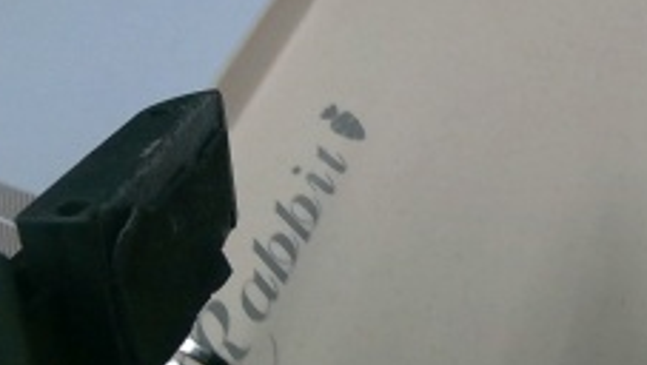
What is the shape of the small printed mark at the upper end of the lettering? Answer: It has a rounded body with a smaller, leaf-like tuft at one end.
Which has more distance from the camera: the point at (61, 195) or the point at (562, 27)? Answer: The point at (562, 27)
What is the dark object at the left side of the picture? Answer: Most likely a gripper finger
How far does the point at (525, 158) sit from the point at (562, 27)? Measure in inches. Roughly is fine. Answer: 2 inches
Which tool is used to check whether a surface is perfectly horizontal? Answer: A spirit level
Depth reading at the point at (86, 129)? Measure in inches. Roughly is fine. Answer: 10 inches
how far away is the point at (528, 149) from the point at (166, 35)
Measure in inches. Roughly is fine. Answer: 7 inches
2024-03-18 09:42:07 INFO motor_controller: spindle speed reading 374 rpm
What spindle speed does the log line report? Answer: The log line reports a spindle speed of 374 rpm.
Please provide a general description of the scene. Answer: A broad, pale beige surface fills most of the view and bears slanted, decorative grey lettering with a small printed mark at its end. A dark, blocky part extends in from the left, and a pale bluish area is visible in the upper left corner.
